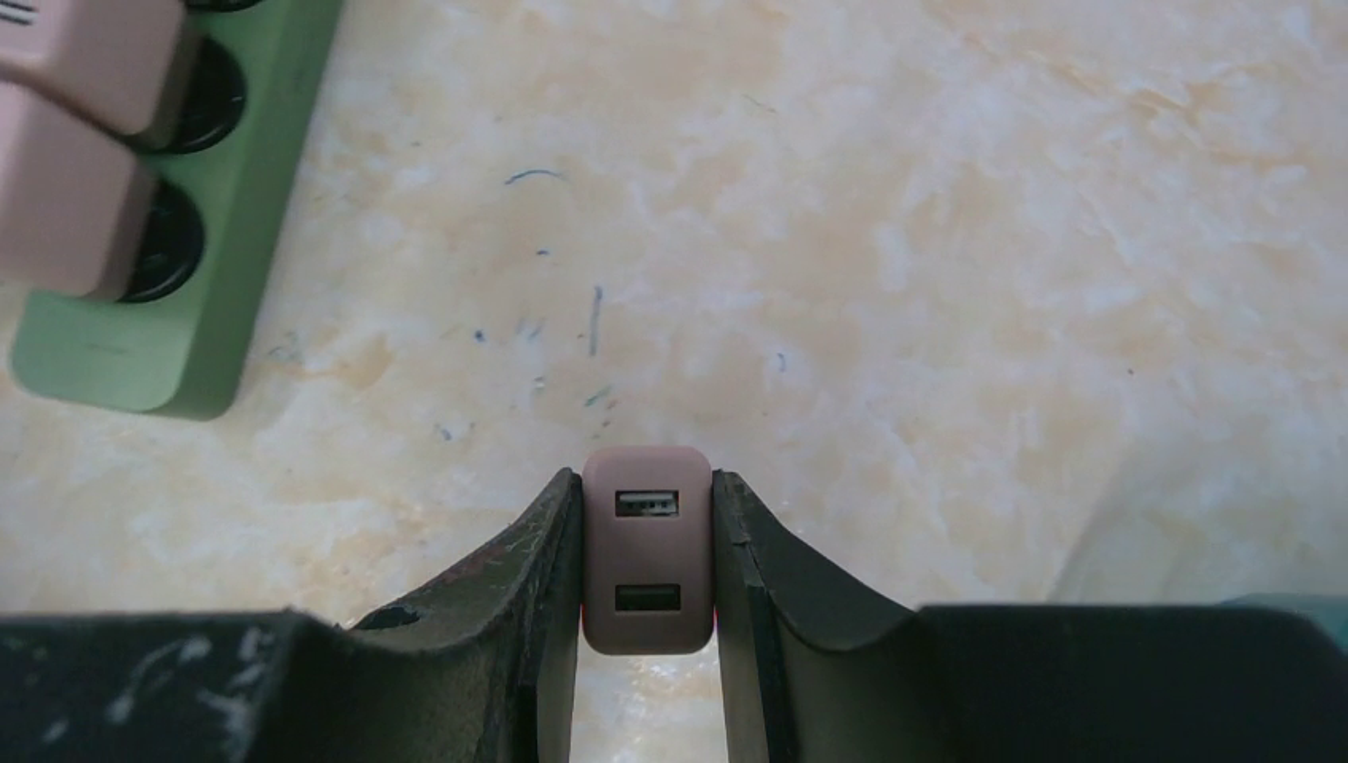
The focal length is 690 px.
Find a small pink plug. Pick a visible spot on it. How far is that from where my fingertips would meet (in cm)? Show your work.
Where the fingertips would meet: pixel (656, 481), depth ≈ 14.9 cm
Small pink plug: pixel (647, 549), depth ≈ 13.1 cm
Ahead = object depth - fingertip depth = 13.1 - 14.9 = -1.8 cm
Right of the fingertips ≈ -0.1 cm
Down from the fingertips ≈ 1.1 cm
Straight-line distance = √(ahead² + right² + down²) = √((-1.8)² + (-0.1)² + 1.1²) = 2.1 cm
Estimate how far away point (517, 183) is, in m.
0.237
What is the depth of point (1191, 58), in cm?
27.5
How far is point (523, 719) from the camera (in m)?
0.071
